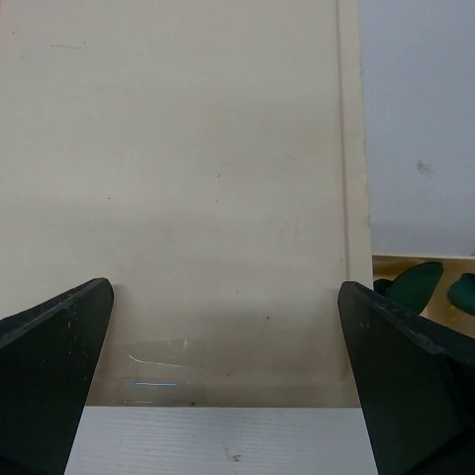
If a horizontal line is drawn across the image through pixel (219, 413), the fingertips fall above it.
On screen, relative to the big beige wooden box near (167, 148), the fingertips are lower.
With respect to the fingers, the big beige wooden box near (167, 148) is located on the left.
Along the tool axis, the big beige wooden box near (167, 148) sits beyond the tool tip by 52 mm.
